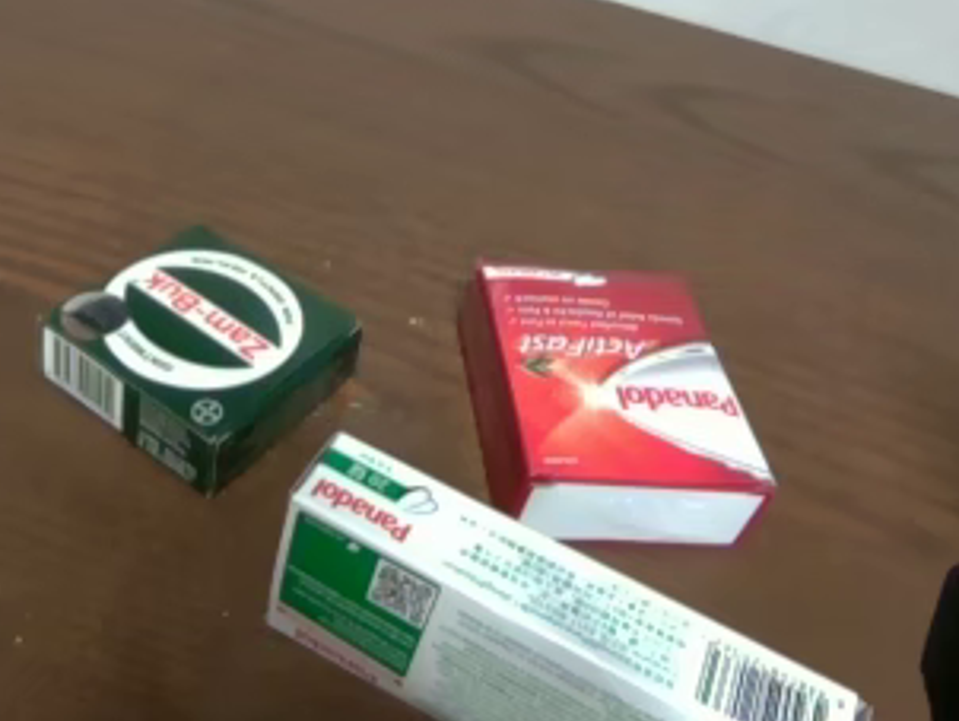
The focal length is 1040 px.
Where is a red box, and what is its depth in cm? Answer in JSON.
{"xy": [614, 430], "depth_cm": 28.2}
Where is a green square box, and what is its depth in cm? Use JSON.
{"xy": [198, 350], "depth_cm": 27.9}
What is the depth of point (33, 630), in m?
0.236
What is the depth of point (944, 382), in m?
0.375
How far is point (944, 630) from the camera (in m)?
0.093
